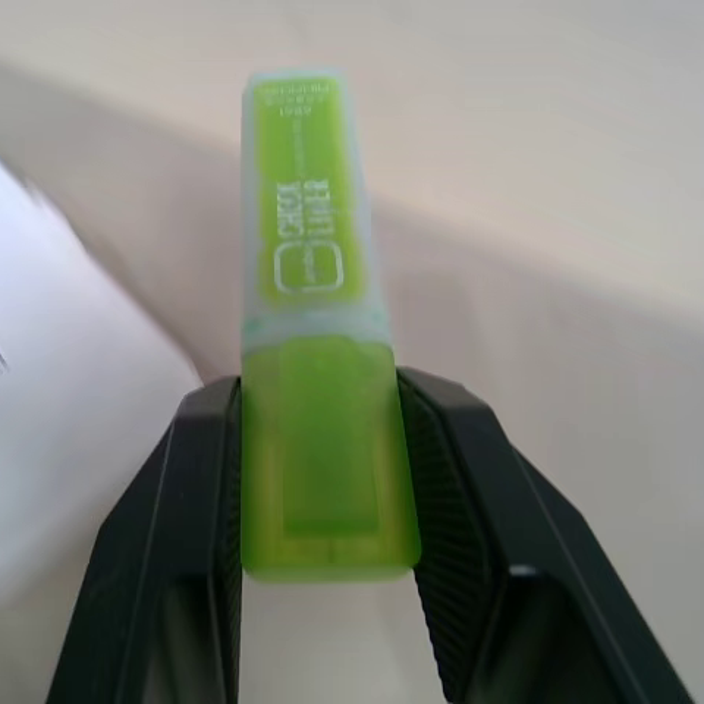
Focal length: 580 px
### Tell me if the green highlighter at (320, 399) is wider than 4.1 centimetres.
nope

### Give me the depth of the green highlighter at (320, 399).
8.5 centimetres

